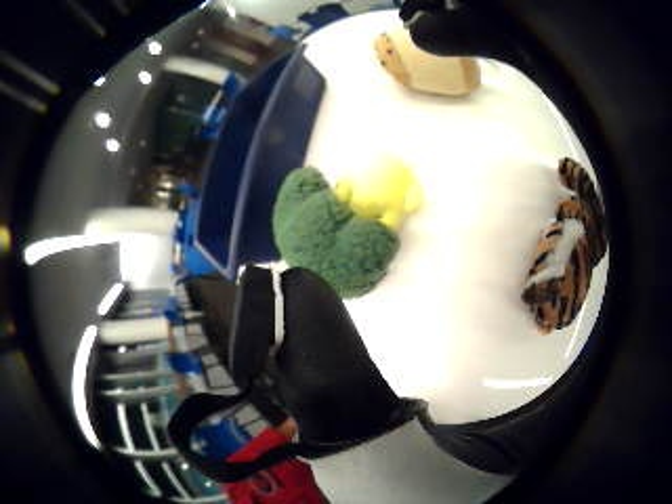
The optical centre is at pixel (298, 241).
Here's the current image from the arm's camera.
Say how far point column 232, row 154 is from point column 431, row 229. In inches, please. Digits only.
16.8

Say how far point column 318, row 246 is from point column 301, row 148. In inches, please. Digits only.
6.6

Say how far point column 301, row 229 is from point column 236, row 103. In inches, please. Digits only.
17.1

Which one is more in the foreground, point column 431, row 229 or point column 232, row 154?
point column 431, row 229

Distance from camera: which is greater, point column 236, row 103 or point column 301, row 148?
point column 236, row 103

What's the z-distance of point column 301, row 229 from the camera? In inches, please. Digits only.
4.9

